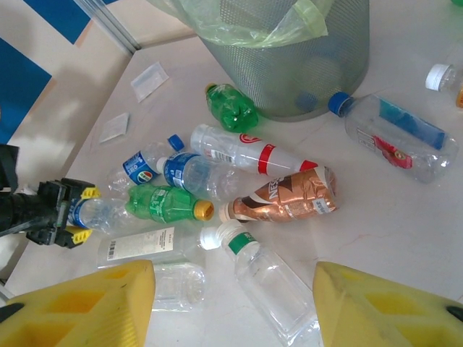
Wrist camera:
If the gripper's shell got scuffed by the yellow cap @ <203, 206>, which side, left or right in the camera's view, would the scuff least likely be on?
Right
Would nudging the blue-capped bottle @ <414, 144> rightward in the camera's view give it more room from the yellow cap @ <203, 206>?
Yes
